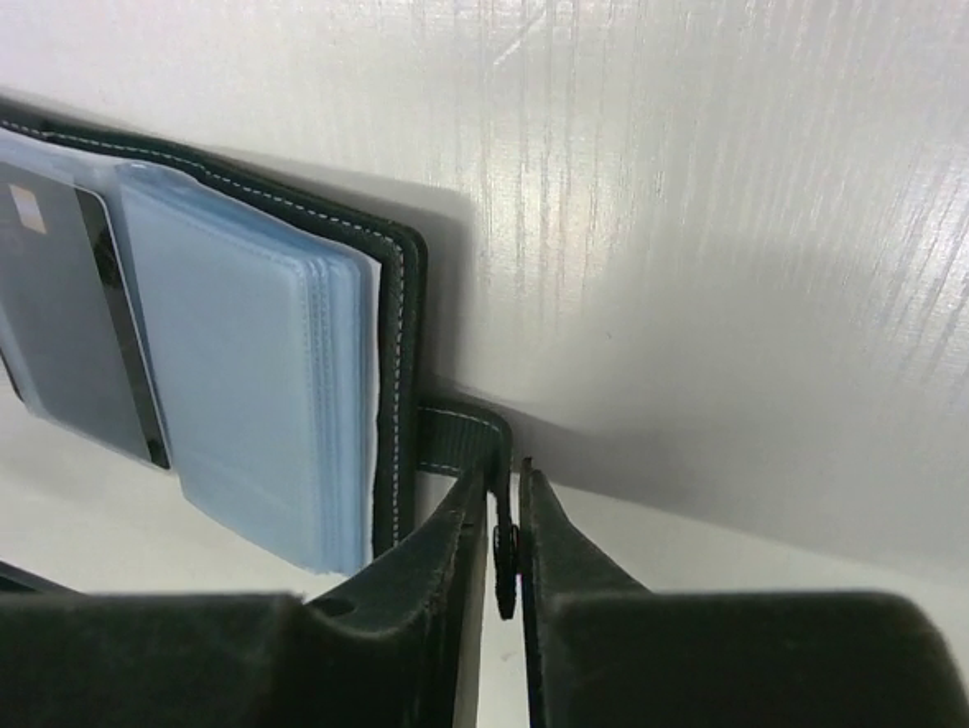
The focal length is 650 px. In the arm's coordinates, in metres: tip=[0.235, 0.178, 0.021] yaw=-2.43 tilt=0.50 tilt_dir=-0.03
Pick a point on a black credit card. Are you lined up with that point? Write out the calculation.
Black credit card: pixel (74, 366)
Where the gripper would land: (504, 484)
Offset right in the image ≈ -0.132 m
Offset up in the image ≈ 0.008 m
Image right, in the arm's axes = (cos(yaw), sin(yaw)) = (cos(-2.43), sin(-2.43)) = (-0.757, -0.653)
Image up, in the arm's axes = (-sin(yaw), cos(yaw)) = (0.653, -0.757)
Move = offset right * image right + offset up * image up = -0.132 * (-0.757, -0.653) + 0.008 * (0.653, -0.757) = (0.105, 0.080) m
Target = tip + move = (0.235, 0.178) + (0.105, 0.080) = (0.340, 0.258) m
Length of the move = sqrt(0.105^2 + 0.080^2) = 0.132 m
Lined up (within 0.02 m)? 0.132 >= 0.02, so no
